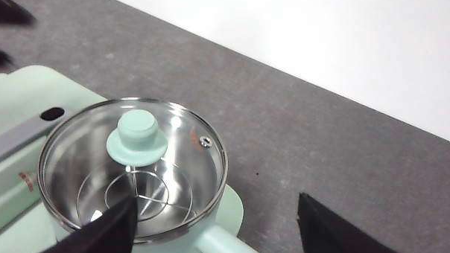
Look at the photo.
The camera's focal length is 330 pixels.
Prompt: Is the mint-green knob less than 200 mm from the gripper's fingertips?
[a] No
[b] Yes
Response: b

Prompt: After going 300 mm forward, am I still short of the lid at (x=149, y=149)?
[a] Yes
[b] No
Response: b

Prompt: Where does the lid at (x=149, y=149) sit, left or right, with respect to the gripper?
[a] right
[b] left
Response: b

